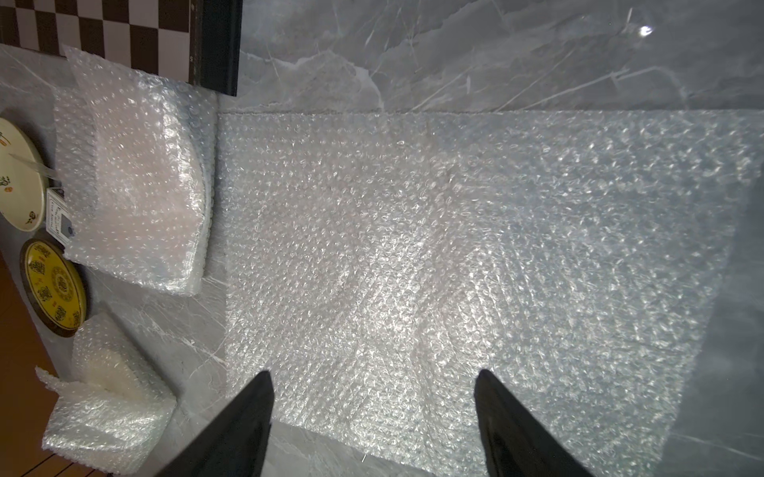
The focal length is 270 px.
range to the flat loose bubble wrap sheet @ (455, 247) from gripper tips ... 15.1 centimeters
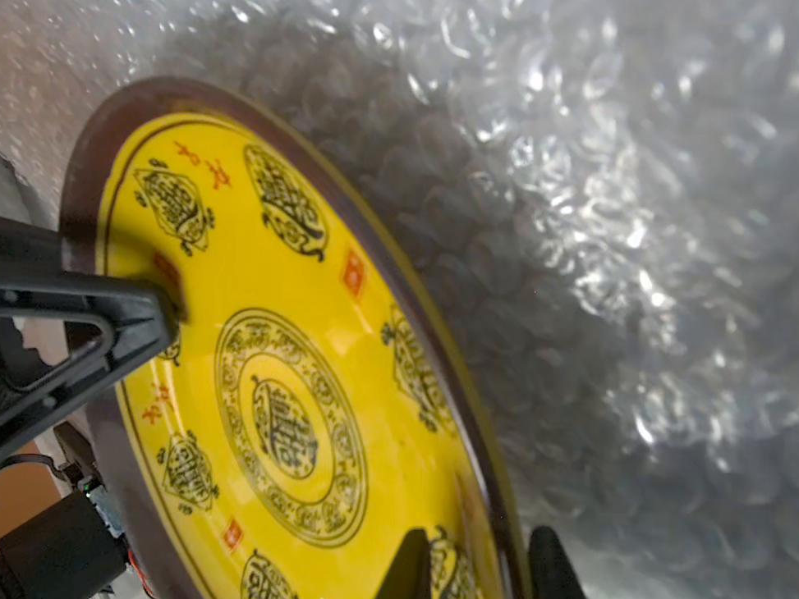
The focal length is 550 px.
range to the yellow plate @ (294, 360) from gripper tips ... 6.3 centimeters
